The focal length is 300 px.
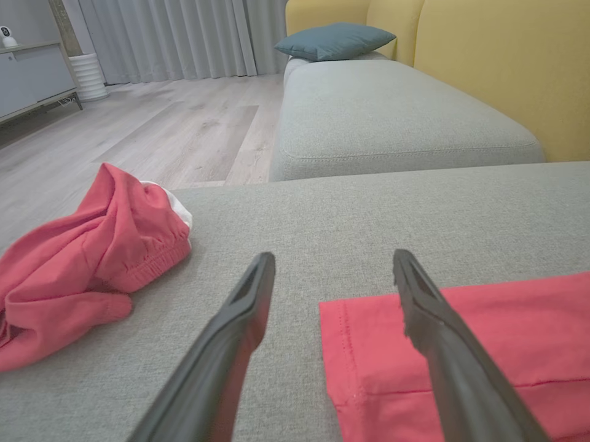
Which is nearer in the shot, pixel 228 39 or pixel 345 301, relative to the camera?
pixel 345 301

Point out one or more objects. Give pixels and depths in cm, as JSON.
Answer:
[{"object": "jersey", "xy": [554, 332], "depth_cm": 15.4}]

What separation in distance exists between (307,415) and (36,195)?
162.2cm

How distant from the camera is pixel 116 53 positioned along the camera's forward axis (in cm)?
346.2

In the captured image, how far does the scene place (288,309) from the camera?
0.708 feet

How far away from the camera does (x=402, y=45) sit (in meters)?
1.51

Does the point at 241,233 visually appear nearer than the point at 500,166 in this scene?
Yes

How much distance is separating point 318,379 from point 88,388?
0.14 meters

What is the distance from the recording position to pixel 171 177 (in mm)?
1366

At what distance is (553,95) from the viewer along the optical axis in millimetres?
560

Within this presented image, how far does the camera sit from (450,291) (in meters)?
0.19

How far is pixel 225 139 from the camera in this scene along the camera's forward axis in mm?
1724

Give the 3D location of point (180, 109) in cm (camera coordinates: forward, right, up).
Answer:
(240.1, -85.4, 84.0)

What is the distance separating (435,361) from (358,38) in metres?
1.76

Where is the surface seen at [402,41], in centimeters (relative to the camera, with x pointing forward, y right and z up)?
(151.0, 55.2, 93.0)

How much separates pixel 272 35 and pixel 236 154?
2.45 metres

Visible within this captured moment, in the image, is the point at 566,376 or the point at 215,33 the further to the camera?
the point at 215,33

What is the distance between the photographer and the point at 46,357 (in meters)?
0.22
